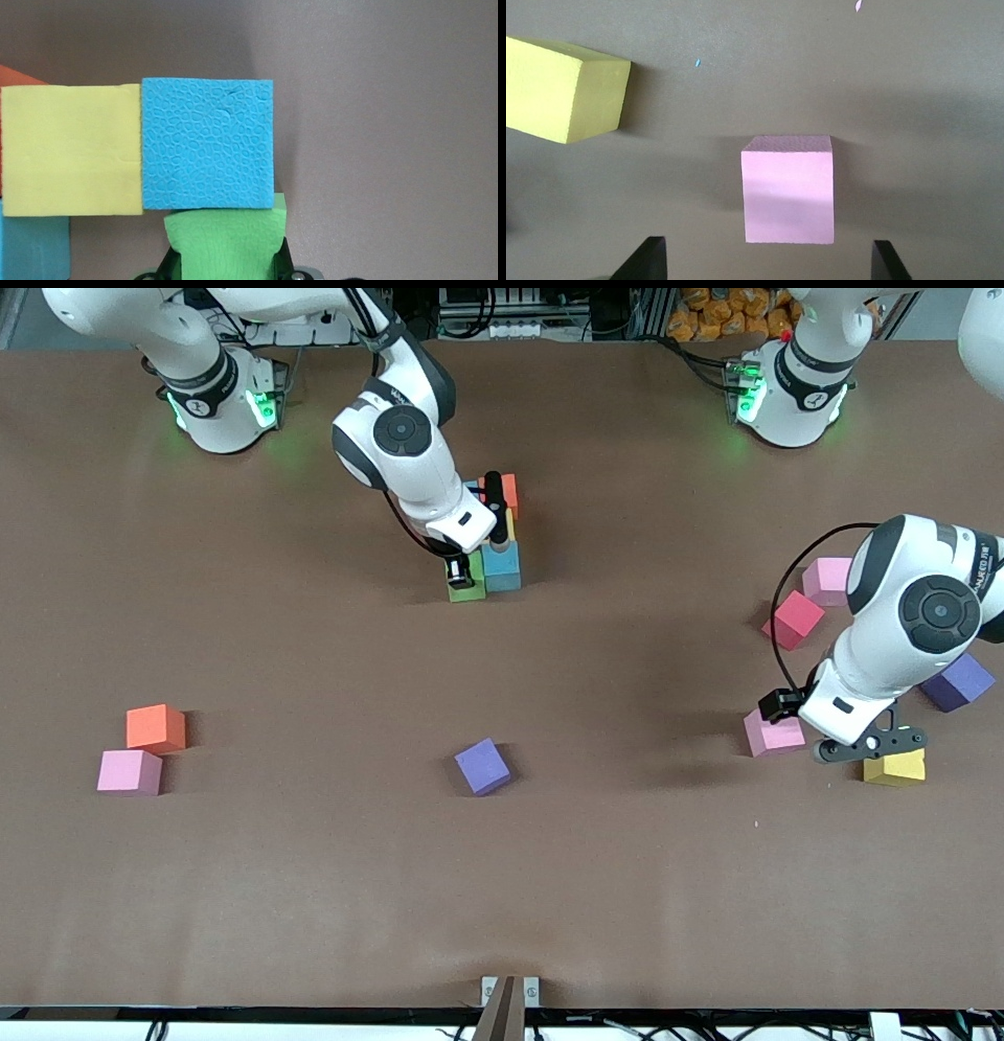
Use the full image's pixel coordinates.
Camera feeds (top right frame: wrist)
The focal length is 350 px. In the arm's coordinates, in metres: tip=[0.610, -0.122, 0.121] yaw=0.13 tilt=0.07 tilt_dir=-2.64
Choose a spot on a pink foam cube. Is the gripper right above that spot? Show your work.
Pink foam cube: pixel (789, 189)
Spot straight below the gripper: (782, 207)
Gap right in the image: about 0.005 m
Gap up in the image: about 0.013 m
Image right, in the arm's axes = (cos(yaw), sin(yaw)) = (cos(0.13), sin(0.13)) = (0.992, 0.130)
Image up, in the arm's axes = (-sin(yaw), cos(yaw)) = (-0.130, 0.992)
Move = gap right * image right + gap up * image up = 0.005 * (0.992, 0.130) + 0.013 * (-0.130, 0.992) = (0.003, 0.014) m
Target = tip + move = (0.610, -0.122) + (0.003, 0.014) = (0.613, -0.108) m
Length of the move = sqrt(0.003^2 + 0.014^2) = 0.014 m
Lined up (within 0.02 m)? 0.014 < 0.02, so yes
